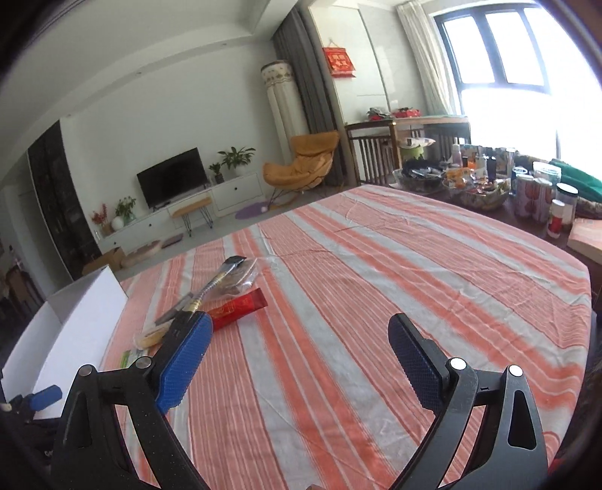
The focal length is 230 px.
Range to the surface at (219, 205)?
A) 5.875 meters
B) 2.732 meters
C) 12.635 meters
B
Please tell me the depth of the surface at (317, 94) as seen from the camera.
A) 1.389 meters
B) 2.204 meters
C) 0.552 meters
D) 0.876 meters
B
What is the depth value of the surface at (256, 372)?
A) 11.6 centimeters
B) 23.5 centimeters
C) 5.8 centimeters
B
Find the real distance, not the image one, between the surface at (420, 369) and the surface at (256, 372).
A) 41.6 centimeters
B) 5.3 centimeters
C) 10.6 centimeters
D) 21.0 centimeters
D
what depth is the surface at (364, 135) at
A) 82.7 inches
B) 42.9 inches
A
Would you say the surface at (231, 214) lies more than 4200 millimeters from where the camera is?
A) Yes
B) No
B
